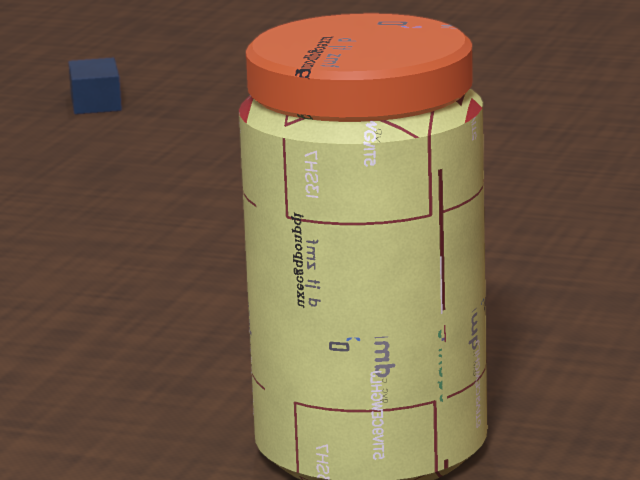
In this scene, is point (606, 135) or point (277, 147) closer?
point (277, 147)

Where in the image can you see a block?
(94, 86)

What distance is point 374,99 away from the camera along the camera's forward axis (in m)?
0.71

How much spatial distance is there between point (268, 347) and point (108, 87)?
0.40 meters

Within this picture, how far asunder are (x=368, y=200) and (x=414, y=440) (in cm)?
7.8

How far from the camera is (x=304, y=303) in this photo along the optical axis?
0.74m

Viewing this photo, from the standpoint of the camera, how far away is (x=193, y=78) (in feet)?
3.87

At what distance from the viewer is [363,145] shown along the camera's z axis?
2.343 ft

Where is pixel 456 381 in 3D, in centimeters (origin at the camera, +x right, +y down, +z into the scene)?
(4.1, 4.2, 75.1)

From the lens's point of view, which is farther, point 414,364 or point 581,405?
point 581,405

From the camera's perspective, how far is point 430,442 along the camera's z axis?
2.463 feet

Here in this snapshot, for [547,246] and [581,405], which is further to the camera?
[547,246]

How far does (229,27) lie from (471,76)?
1.762 feet

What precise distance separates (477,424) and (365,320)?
58mm

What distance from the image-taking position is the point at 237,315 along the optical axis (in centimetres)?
89.6

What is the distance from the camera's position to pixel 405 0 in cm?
130.2

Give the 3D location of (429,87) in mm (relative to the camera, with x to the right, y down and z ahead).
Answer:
(31, -44, 718)

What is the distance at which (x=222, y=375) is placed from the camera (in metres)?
0.85
